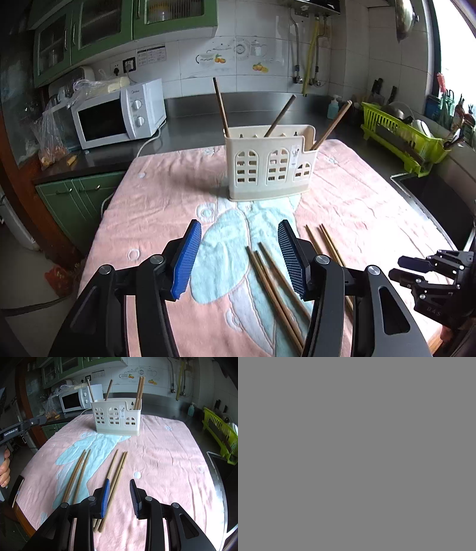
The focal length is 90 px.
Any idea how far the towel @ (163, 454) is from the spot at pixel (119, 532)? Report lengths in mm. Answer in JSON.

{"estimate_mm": 257}

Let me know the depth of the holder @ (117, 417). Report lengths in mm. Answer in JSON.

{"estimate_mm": 316}

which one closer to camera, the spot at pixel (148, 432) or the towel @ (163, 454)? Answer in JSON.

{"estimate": "towel @ (163, 454)"}

